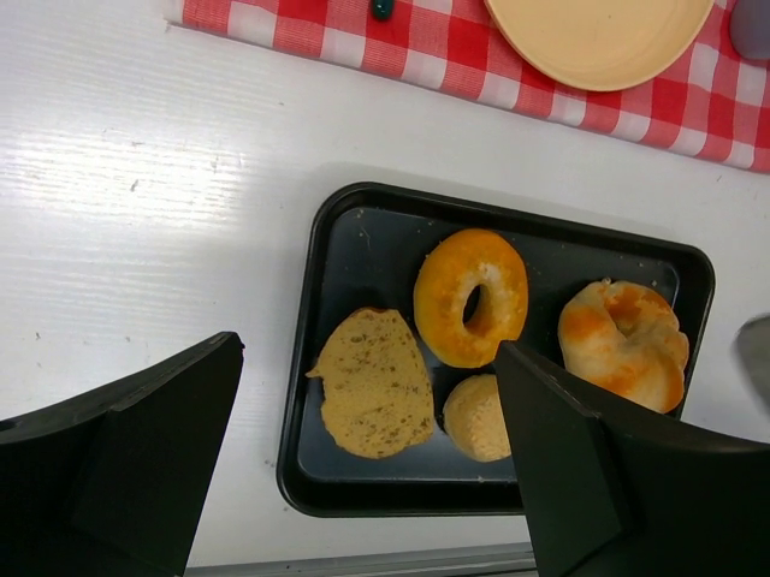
Should someone behind the camera, looking the same way, grab the plate at <594, 45> with their left or right hand if they want to reach across their body? left
Which border of the frame, right or left, lies furthest from the plate at <594, 45>? left
